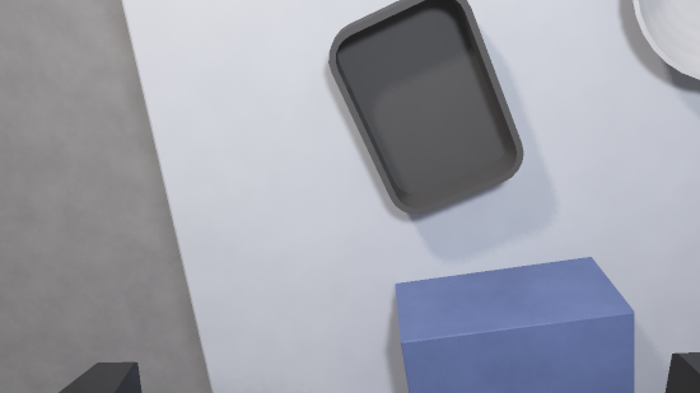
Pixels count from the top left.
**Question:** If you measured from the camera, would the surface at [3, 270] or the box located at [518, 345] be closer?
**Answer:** That's the box located at [518, 345].

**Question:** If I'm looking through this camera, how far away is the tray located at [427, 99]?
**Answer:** 39.8 cm or so.

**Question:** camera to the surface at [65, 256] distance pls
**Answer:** 124.7 cm from the camera.

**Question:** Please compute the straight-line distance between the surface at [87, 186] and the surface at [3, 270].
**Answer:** They're about 28.6 cm apart.

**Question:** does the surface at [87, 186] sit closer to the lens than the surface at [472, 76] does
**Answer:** no

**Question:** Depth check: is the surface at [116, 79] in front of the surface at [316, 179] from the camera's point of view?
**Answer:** no

